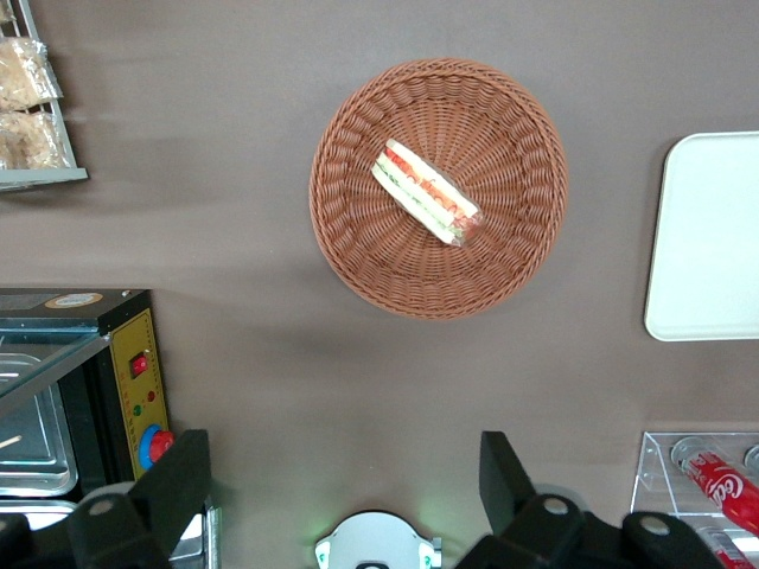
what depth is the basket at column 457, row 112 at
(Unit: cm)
Its depth is about 53.9 cm.

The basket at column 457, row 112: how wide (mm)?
291 mm or so.

